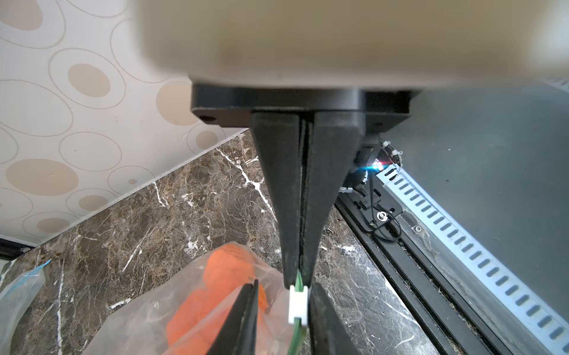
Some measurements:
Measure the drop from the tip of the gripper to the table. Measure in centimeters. 22.5cm
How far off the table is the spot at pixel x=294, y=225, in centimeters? 24.5cm
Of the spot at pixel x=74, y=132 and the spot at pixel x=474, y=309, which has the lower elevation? The spot at pixel x=474, y=309
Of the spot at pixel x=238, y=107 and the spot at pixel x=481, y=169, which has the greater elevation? The spot at pixel x=238, y=107
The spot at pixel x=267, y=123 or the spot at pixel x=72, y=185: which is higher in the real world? The spot at pixel x=267, y=123
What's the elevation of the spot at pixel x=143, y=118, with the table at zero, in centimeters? 10.2cm
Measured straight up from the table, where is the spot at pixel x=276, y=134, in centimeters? 27.6cm
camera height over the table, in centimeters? 33.0cm
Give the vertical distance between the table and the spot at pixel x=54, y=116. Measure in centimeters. 18.0cm
